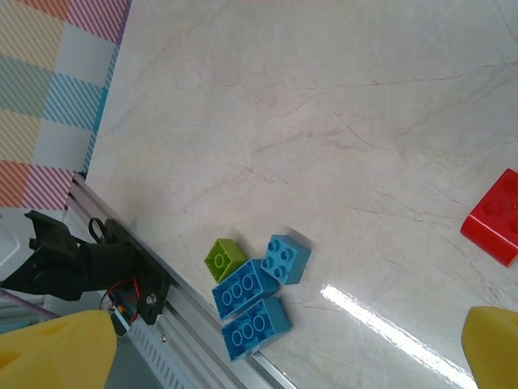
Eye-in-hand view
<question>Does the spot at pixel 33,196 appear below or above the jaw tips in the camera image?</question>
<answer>Above</answer>
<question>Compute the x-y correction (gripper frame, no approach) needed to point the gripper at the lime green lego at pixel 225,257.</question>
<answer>Left 0.057m and down 0.132m</answer>
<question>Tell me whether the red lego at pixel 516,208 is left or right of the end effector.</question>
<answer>Right</answer>
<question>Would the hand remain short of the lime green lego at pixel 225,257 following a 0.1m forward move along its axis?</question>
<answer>Yes</answer>
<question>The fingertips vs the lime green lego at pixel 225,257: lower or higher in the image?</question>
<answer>Lower</answer>
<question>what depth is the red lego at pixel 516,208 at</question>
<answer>0.189m</answer>
